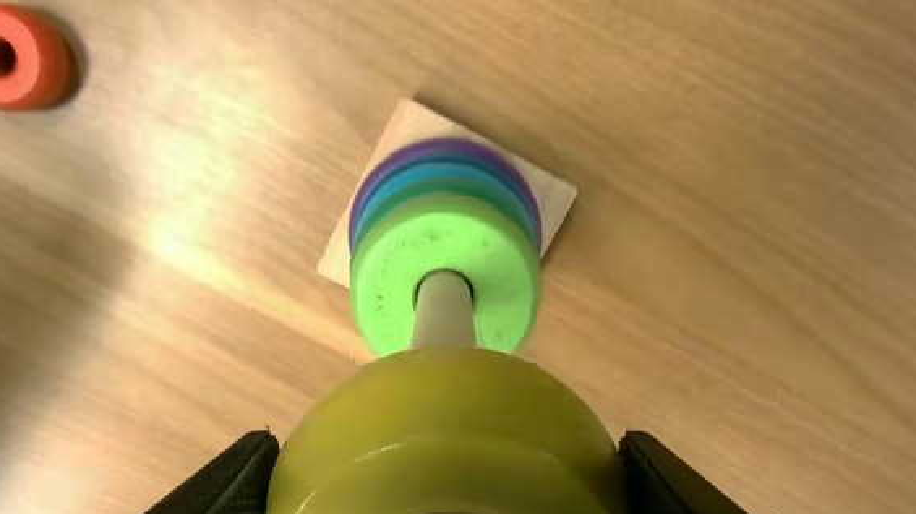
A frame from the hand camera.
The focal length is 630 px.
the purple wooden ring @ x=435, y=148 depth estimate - 23.9 cm.
